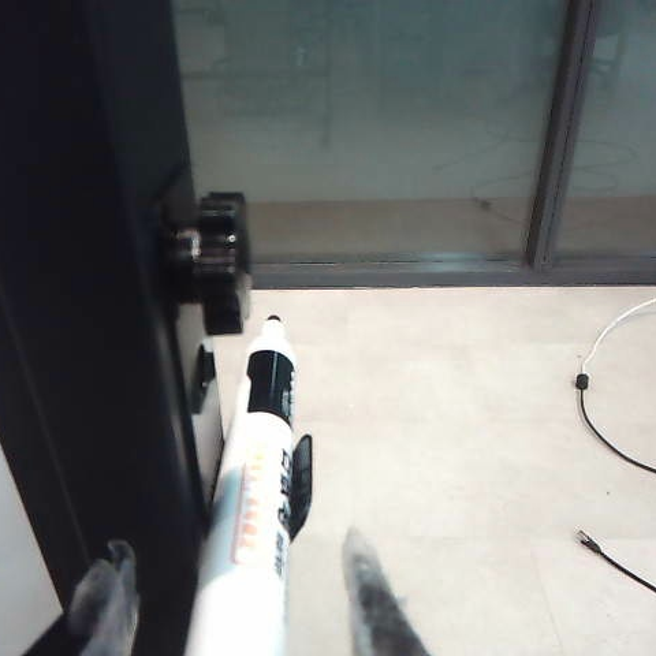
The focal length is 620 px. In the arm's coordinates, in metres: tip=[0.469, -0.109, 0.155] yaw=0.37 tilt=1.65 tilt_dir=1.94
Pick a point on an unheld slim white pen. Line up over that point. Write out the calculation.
Unheld slim white pen: pixel (239, 611)
Spot straight below the gripper: (241, 587)
Error right in the picture ~ 0.000 m
Error up in the picture ~ -0.004 m
Picture right, in the arm's axes = (cos(yaw), sin(yaw)) = (cos(0.37), sin(0.37)) = (0.932, 0.362)
Picture up, in the arm's axes = (-sin(yaw), cos(yaw)) = (-0.362, 0.932)
Move = error right * picture right + error up * picture up = 0.000 * (0.932, 0.362) + (-0.004) * (-0.362, 0.932) = (0.001, -0.004) m
Goal = tip + move = (0.469, -0.109) + (0.001, -0.004) = (0.470, -0.113) m
Distance to move = sqrt(0.001**2 + (-0.004)**2) = 0.004 m
Lined up before the move (within 0.02 m)? 0.004 < 0.02, so yes
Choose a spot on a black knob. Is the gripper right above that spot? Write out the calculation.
Black knob: pixel (212, 249)
Spot straight below the gripper: (241, 587)
Error right in the picture ~ -0.003 m
Error up in the picture ~ 0.018 m
Picture right, in the arm's axes = (cos(yaw), sin(yaw)) = (cos(0.37), sin(0.37)) = (0.932, 0.362)
Picture up, in the arm's axes = (-sin(yaw), cos(yaw)) = (-0.362, 0.932)
Move = error right * picture right + error up * picture up = -0.003 * (0.932, 0.362) + 0.018 * (-0.362, 0.932) = (-0.009, 0.016) m
Goal = tip + move = (0.469, -0.109) + (-0.009, 0.016) = (0.460, -0.093) m
Distance to move = sqrt((-0.009)**2 + 0.016**2) = 0.018 m
Lined up (within 0.02 m)? 0.018 < 0.02, so yes
